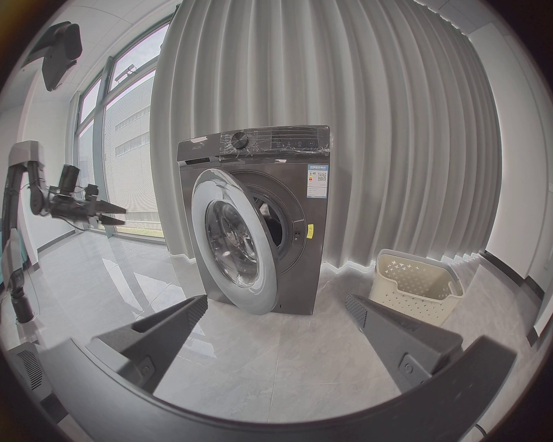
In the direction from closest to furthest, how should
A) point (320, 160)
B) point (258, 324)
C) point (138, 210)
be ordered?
1. point (320, 160)
2. point (258, 324)
3. point (138, 210)

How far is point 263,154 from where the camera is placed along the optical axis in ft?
1.517

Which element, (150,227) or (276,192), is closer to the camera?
(276,192)

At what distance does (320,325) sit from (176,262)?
120.2 cm

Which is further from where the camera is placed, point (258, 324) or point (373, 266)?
point (373, 266)

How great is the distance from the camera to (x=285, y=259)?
1.940ft

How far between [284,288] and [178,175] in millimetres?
1029

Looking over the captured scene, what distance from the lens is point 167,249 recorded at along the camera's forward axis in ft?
4.331

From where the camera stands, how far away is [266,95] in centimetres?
77.3

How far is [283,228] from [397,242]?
93.0 centimetres

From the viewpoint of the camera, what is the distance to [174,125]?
82.1 cm

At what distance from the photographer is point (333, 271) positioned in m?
1.031

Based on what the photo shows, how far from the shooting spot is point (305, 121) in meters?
0.808

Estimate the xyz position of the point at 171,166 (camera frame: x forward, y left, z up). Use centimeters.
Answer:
(91.6, 76.5, 40.1)

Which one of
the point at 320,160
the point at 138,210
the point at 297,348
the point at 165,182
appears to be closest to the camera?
the point at 320,160

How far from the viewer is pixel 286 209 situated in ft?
1.724

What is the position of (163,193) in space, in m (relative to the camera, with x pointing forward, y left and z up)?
(1.025, 0.915, 0.228)

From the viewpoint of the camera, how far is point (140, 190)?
1.329 metres

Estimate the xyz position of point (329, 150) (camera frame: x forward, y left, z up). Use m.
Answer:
(0.422, -0.163, 0.218)

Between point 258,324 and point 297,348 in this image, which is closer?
point 297,348

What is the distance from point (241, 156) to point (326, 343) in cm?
83.5

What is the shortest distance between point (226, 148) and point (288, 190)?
0.850 feet

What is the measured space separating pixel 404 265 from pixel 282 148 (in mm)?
751
